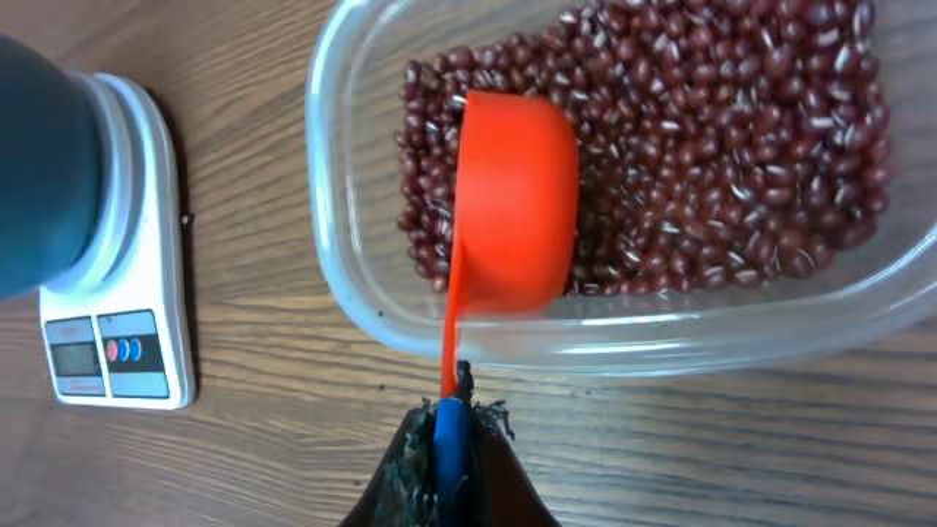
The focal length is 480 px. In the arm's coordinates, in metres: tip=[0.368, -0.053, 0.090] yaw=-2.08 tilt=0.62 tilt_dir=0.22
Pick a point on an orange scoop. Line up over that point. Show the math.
Orange scoop: at (519, 155)
Where the gripper would land: (574, 357)
Error right in the picture ≈ 0.003 m
Error up in the picture ≈ 0.060 m
Picture right, in the arm's axes = (cos(yaw), sin(yaw)) = (cos(-2.08), sin(-2.08)) = (-0.487, -0.873)
Picture up, in the arm's axes = (-sin(yaw), cos(yaw)) = (0.873, -0.487)
Move = error right × picture right + error up × picture up = 0.003 × (-0.487, -0.873) + 0.060 × (0.873, -0.487) = (0.051, -0.032) m
Target = tip + move = (0.368, -0.053) + (0.051, -0.032) = (0.419, -0.085) m
Distance to move = √(0.051² + (-0.032)²) = 0.060 m
Lined up before moving (within 0.02 m)? 0.060 ≥ 0.02, so no
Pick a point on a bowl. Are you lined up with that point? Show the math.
Bowl: at (700, 331)
Where the gripper would land: (574, 357)
Error right in the picture ≈ 0.042 m
Error up in the picture ≈ 0.020 m
Picture right, in the arm's axes = (cos(yaw), sin(yaw)) = (cos(-2.08), sin(-2.08)) = (-0.487, -0.873)
Picture up, in the arm's axes = (-sin(yaw), cos(yaw)) = (0.873, -0.487)
Move = error right × picture right + error up × picture up = 0.042 × (-0.487, -0.873) + 0.020 × (0.873, -0.487) = (-0.003, -0.046) m
Target = tip + move = (0.368, -0.053) + (-0.003, -0.046) = (0.365, -0.099) m
Distance to move = √((-0.003)² + (-0.046)²) = 0.046 m
Lined up (within 0.02 m)? 0.046 ≥ 0.02, so no
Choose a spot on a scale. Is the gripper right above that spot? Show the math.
Scale: at (112, 306)
Where the gripper would land: (574, 357)
Error right in the picture ≈ -0.293 m
Error up in the picture ≈ 0.007 m
Picture right, in the arm's axes = (cos(yaw), sin(yaw)) = (cos(-2.08), sin(-2.08)) = (-0.487, -0.873)
Picture up, in the arm's axes = (-sin(yaw), cos(yaw)) = (0.873, -0.487)
Move = error right × picture right + error up × picture up = -0.293 × (-0.487, -0.873) + 0.007 × (0.873, -0.487) = (0.149, 0.252) m
Target = tip + move = (0.368, -0.053) + (0.149, 0.252) = (0.517, 0.199) m
Distance to move = √(0.149² + 0.252²) = 0.293 m
Lined up (within 0.02 m)? 0.293 ≥ 0.02, so no
